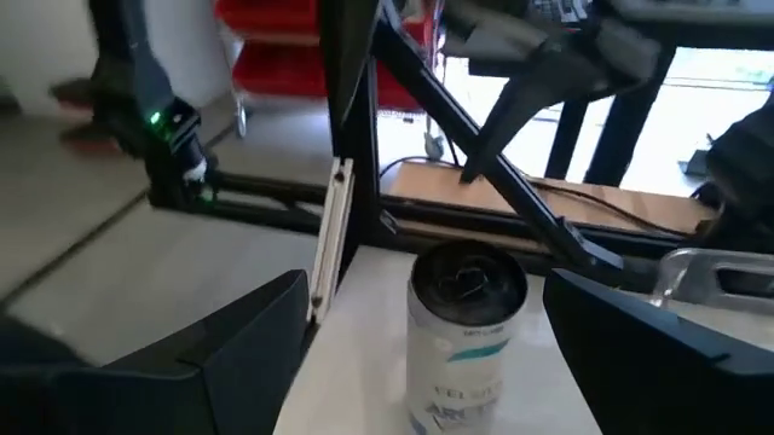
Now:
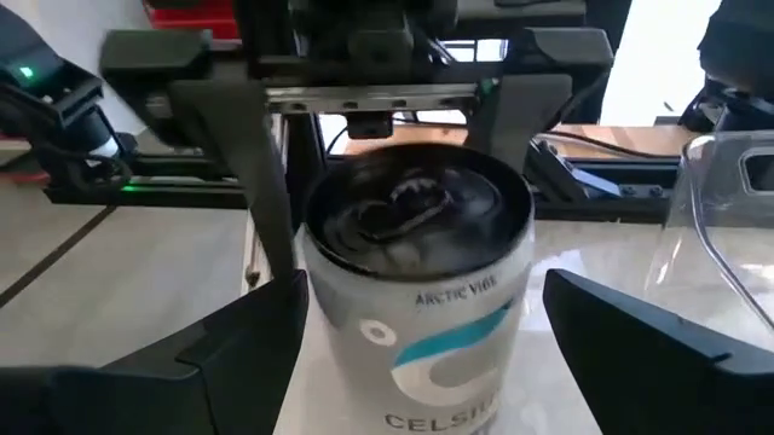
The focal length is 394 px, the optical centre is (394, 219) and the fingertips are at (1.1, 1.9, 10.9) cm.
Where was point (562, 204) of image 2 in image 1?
[570, 267]
